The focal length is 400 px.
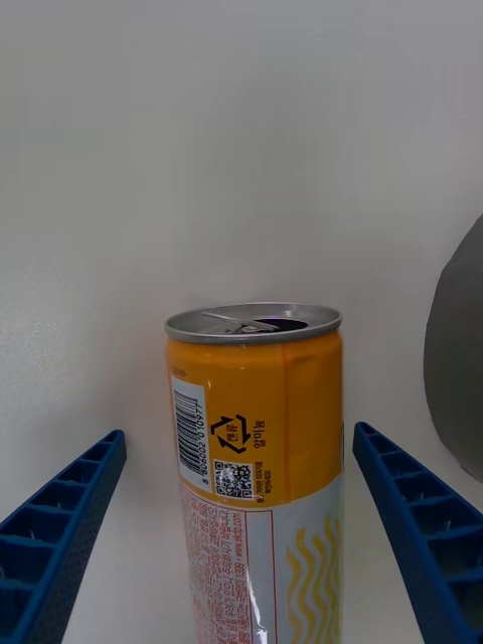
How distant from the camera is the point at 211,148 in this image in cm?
13.3

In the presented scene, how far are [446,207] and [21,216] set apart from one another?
6.21 inches

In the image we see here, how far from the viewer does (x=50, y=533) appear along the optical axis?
10.2 centimetres

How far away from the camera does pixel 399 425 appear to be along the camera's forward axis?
0.569ft

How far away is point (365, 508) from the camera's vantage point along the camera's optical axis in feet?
0.58

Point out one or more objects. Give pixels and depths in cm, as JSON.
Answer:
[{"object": "can", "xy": [257, 473], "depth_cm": 10.0}]

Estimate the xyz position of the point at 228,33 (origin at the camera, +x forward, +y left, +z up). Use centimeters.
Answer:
(12.8, 0.4, 9.5)

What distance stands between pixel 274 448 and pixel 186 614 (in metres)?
0.12

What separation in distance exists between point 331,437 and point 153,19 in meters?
0.14

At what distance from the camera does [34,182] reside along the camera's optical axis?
12.2 cm

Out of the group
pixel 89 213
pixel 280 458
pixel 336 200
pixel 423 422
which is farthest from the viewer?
pixel 423 422

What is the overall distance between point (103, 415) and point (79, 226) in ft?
0.21

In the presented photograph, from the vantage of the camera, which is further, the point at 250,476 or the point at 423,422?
the point at 423,422

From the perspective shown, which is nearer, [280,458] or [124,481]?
[280,458]

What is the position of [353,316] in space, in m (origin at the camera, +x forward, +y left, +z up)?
(0.158, -0.045, 0.003)

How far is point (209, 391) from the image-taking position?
0.10m

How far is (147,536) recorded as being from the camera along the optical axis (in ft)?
0.50

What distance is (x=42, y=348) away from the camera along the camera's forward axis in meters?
0.13
